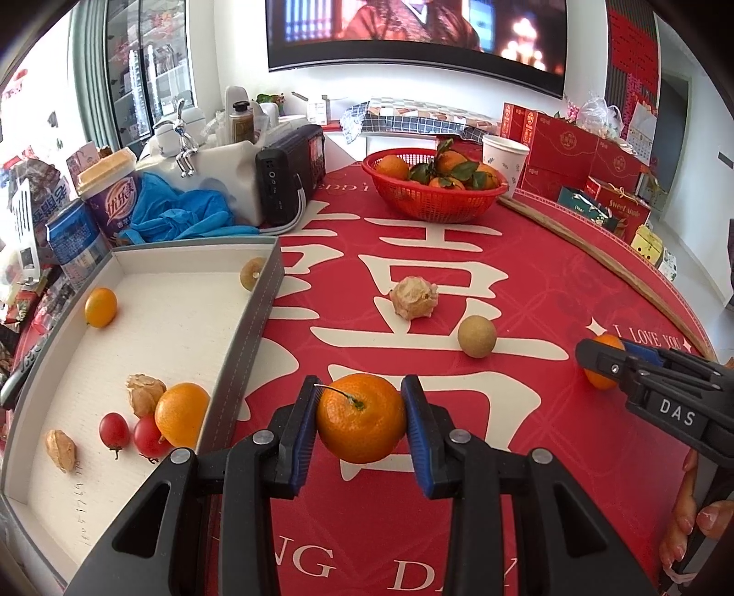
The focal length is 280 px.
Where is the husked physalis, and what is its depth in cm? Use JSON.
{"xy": [413, 298], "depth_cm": 17.7}
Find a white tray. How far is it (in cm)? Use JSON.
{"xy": [257, 302], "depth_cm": 16.9}
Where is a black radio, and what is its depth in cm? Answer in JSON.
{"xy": [288, 179], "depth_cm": 24.1}
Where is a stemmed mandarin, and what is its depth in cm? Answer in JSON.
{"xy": [362, 420], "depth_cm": 9.1}
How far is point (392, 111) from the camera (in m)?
1.176
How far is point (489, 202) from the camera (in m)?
0.263
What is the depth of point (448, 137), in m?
1.223
